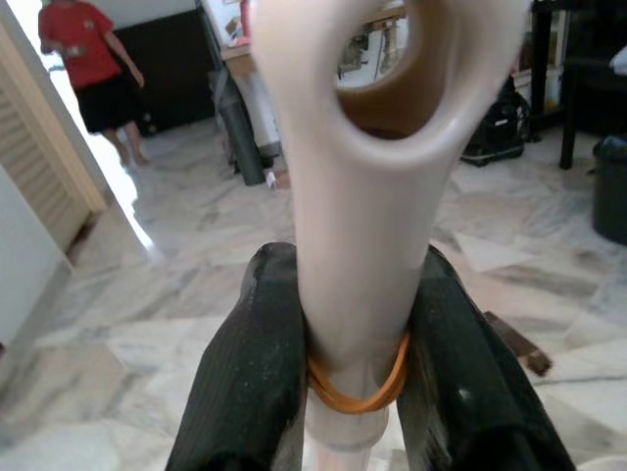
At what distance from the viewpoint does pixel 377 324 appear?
0.065 metres

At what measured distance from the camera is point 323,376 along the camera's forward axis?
0.074 metres

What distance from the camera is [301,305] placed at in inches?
2.72

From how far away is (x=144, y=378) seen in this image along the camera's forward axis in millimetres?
1171

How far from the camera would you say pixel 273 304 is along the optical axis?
68 millimetres

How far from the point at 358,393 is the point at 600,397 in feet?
3.416

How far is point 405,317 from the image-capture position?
68 mm

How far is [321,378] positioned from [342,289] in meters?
0.022

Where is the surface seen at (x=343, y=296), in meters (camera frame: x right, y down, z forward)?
(0.004, 0.010, 0.062)

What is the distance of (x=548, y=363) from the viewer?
932mm

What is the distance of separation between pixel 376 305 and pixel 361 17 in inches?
1.64

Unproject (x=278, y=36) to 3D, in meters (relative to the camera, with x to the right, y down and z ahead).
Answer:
(-0.005, -0.026, 0.052)

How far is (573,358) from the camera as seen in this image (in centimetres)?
94.1

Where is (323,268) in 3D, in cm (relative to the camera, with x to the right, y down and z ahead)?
(0.1, 0.5, 6.0)

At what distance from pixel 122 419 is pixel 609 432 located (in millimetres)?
1145

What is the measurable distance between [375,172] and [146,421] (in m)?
1.195

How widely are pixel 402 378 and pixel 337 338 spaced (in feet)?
0.051

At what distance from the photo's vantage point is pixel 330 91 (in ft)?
0.184
